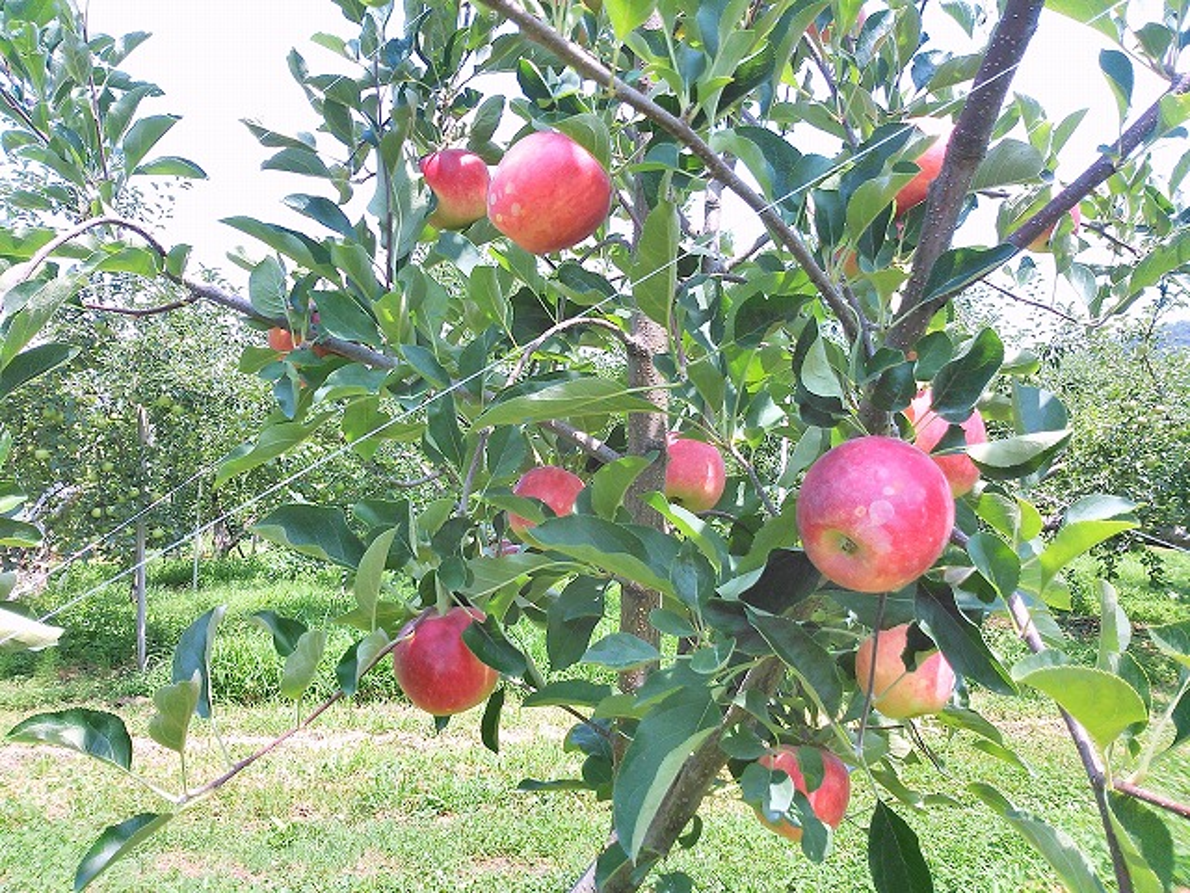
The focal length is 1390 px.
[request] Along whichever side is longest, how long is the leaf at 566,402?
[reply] 0.098 m
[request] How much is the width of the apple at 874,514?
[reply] 0.084 m
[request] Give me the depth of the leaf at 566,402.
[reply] 0.779 m
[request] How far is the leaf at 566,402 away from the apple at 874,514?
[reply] 0.180 m
